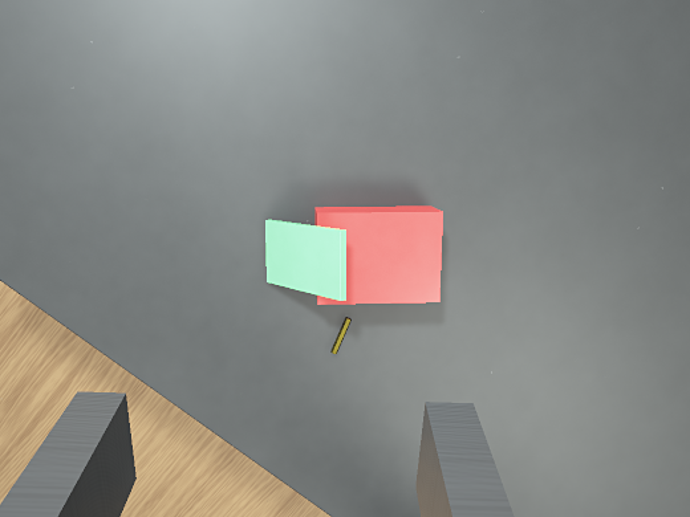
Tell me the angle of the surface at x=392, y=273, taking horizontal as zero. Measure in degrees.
0°.
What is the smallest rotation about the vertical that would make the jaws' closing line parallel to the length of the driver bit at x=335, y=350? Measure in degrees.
69°.
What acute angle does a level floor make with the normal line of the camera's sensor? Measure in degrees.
78°.
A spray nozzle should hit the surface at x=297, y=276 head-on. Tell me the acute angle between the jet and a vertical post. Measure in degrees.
49°.
